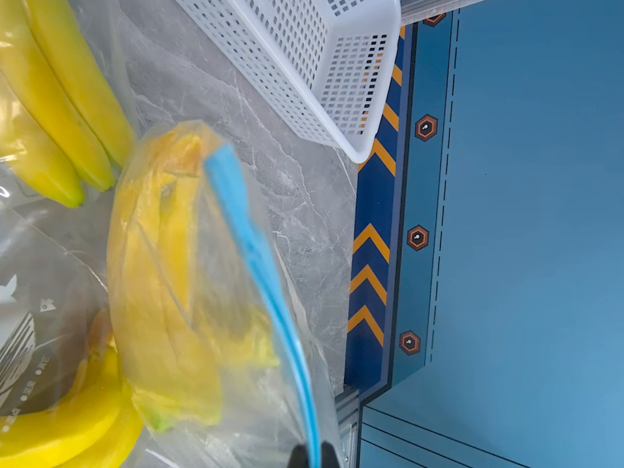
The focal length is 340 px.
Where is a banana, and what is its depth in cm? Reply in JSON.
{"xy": [54, 25], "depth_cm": 24.1}
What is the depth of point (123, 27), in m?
0.311
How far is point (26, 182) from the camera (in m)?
0.241
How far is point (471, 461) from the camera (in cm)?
63.0
